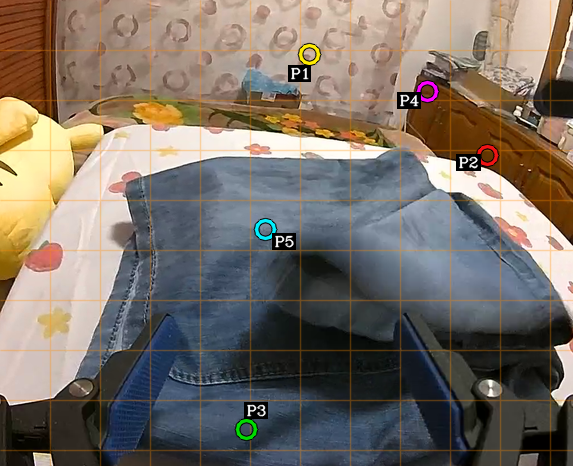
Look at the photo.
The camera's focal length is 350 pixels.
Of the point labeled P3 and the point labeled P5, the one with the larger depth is the point labeled P5.
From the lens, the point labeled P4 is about 2.01 metres away.
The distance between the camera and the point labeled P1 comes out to 1.90 metres.
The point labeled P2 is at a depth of 1.58 metres.
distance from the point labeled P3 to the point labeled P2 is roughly 1.87 metres
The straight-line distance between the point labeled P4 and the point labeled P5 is 2.22 metres.
